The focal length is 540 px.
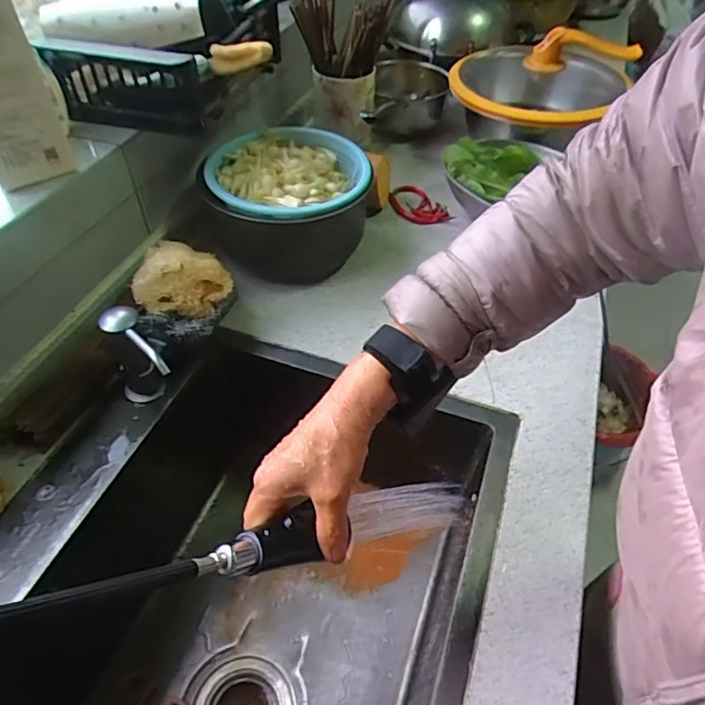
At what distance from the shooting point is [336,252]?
0.87 metres

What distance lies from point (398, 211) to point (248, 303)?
320 millimetres

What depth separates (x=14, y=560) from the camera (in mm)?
490

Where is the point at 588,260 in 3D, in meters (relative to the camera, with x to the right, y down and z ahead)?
(0.162, -0.063, 0.367)

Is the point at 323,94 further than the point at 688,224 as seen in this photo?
Yes

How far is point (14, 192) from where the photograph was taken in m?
0.57

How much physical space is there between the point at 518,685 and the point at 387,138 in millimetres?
925

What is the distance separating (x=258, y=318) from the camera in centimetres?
70.0

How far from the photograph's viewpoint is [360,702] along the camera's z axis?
601 millimetres

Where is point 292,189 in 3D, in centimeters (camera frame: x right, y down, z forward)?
(-7.7, -20.9, 68.6)

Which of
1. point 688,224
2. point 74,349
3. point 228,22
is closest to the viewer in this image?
point 688,224

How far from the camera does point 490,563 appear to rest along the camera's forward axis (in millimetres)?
494

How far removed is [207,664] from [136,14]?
2.475ft

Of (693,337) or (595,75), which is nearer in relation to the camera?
(693,337)

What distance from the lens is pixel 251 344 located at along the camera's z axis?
67.1cm

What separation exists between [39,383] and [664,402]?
1.925 ft

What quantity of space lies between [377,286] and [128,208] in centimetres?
33.9

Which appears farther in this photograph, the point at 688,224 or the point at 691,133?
the point at 688,224

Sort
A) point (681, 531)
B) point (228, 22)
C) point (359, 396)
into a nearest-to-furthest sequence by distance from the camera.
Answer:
point (681, 531)
point (359, 396)
point (228, 22)

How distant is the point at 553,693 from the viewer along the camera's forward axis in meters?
0.42

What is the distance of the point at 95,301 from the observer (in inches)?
26.05

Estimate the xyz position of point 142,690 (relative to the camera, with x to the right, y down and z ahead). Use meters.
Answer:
(-0.235, 0.377, 0.599)

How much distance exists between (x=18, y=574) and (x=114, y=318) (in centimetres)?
24.9
